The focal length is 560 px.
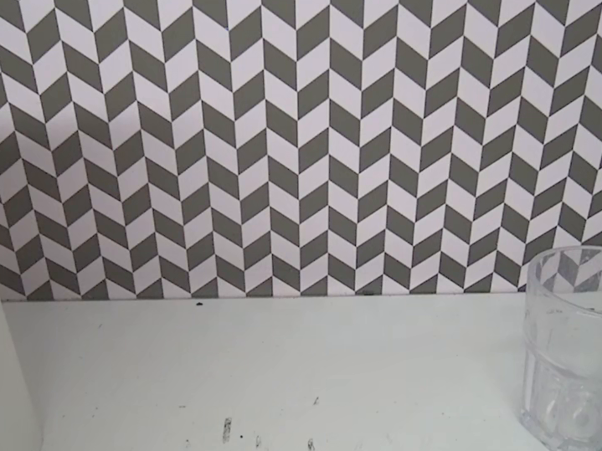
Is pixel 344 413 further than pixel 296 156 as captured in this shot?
No

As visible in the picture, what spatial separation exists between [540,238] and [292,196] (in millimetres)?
213

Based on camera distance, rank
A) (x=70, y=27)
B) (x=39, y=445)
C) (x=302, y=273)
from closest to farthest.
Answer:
(x=39, y=445) < (x=70, y=27) < (x=302, y=273)

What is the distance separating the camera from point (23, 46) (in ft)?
1.388

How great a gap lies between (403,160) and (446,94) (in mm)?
54

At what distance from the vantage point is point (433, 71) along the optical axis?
448 millimetres

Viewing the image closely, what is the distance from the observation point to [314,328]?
44.0 cm

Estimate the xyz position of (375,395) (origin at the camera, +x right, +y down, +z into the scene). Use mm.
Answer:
(48, 105, 359)

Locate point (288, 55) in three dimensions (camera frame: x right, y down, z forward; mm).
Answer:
(-10, -115, 438)

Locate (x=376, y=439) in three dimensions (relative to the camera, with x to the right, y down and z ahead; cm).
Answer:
(4.4, 11.8, 31.9)

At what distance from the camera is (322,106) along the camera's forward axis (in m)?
0.451

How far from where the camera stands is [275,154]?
1.507ft

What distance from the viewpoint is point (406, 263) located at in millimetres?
491

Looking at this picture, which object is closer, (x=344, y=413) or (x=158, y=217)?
(x=344, y=413)

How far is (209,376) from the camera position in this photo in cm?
37.4

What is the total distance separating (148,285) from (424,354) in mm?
239

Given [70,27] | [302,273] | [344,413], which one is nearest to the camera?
[344,413]

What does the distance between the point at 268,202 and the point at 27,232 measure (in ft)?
0.676

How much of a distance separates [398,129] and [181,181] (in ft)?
0.581

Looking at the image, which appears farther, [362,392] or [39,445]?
[362,392]

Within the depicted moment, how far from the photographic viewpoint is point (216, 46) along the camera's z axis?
43.3cm

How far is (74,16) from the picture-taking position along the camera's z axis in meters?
0.419
